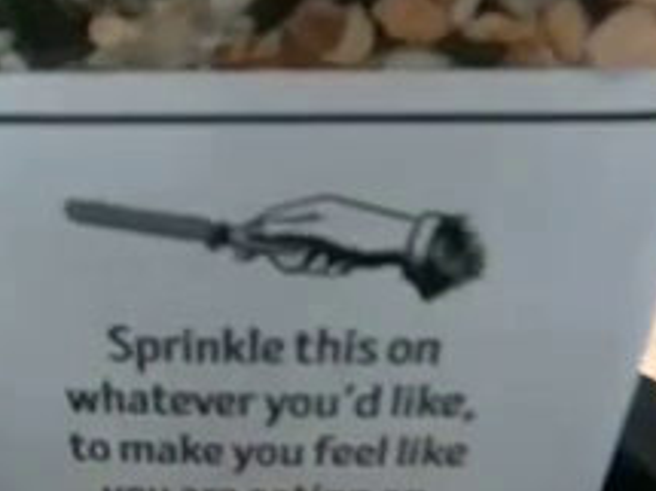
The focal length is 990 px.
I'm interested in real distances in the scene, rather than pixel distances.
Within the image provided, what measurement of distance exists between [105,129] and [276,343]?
0.055ft

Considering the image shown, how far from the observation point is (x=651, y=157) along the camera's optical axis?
5.7 cm

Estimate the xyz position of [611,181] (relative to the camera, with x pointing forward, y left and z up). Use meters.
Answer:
(0.057, -0.015, 0.004)

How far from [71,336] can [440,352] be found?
0.022 m

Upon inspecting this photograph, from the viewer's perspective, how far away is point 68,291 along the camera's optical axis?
0.184ft

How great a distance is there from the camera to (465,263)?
0.193 ft

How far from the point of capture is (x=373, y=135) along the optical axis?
0.178ft

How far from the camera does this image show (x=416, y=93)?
5.4cm

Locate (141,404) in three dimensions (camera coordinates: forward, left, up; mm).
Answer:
(60, 11, -10)

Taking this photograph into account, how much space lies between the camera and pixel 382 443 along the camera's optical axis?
0.211 ft

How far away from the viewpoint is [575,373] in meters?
0.064

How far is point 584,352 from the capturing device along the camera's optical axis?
0.063 meters

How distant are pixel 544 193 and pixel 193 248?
1.9 cm

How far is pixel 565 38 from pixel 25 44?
28mm

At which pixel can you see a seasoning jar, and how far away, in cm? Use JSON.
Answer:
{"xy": [297, 208], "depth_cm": 5.6}
